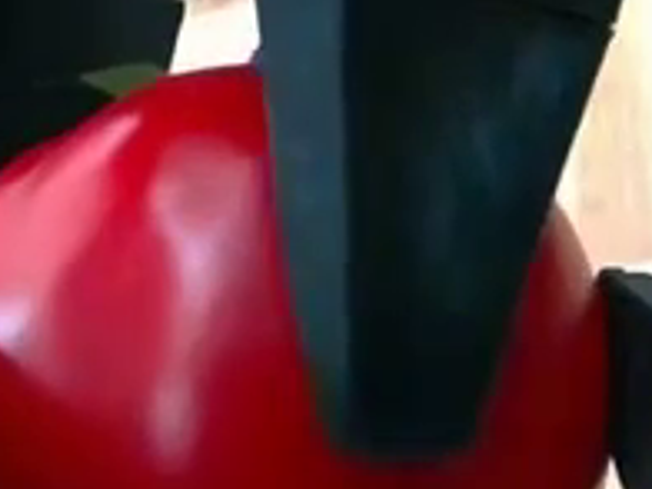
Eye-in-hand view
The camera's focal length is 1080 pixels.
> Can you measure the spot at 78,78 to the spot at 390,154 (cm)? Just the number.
8.9
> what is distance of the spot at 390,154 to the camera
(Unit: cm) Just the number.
7.8
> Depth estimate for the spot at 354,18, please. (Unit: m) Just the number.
0.076
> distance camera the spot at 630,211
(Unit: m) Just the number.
0.339
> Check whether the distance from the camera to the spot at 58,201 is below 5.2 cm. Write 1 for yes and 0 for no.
0
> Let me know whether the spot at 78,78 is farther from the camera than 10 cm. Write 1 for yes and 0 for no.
1
